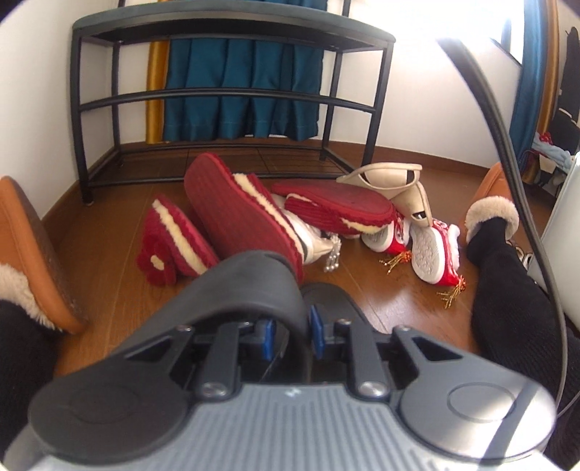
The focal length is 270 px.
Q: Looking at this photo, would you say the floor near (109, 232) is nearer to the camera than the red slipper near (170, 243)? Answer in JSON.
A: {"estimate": false}
